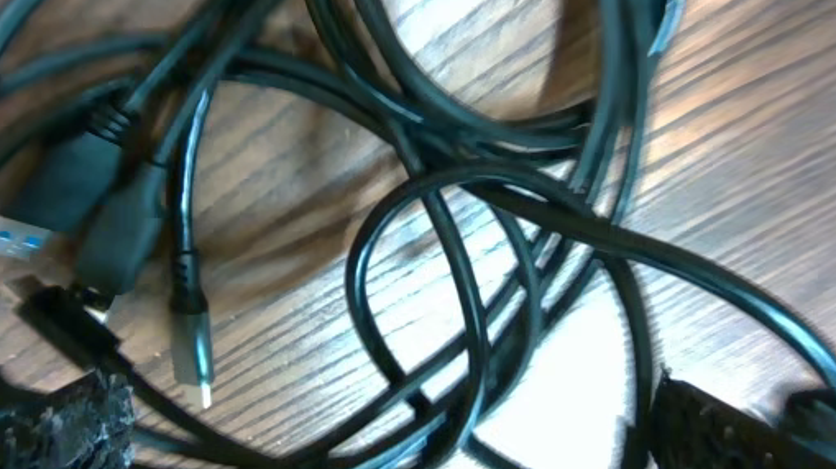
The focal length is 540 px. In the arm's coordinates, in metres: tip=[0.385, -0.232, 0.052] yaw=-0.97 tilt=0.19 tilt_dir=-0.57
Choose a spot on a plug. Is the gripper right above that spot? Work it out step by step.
Plug: at (128, 220)
Spot straight below the gripper: (363, 268)
Gap right in the image ≈ -0.057 m
Gap up in the image ≈ 0.016 m
Image right, in the arm's axes = (cos(yaw), sin(yaw)) = (cos(-0.97), sin(-0.97)) = (0.565, -0.825)
Image up, in the arm's axes = (-sin(yaw), cos(yaw)) = (0.825, 0.565)
Move = gap right × image right + gap up × image up = -0.057 × (0.565, -0.825) + 0.016 × (0.825, 0.565) = (-0.019, 0.056) m
New position = tip + move = (0.385, -0.232) + (-0.019, 0.056) = (0.366, -0.176) m
Length of the move = √((-0.019)² + 0.056²) = 0.059 m
Lined up (within 0.02 m)? 0.059 ≥ 0.02, so no
